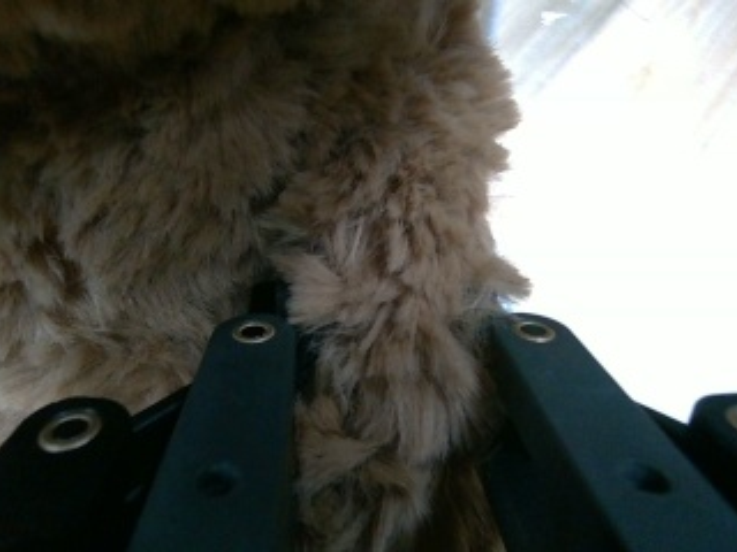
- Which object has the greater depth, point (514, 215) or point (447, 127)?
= point (514, 215)
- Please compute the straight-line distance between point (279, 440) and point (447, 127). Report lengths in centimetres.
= 6.4
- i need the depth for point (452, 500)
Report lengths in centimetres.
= 7.7
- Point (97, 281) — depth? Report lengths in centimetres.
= 9.5
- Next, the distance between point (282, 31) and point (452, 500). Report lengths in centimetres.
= 8.8
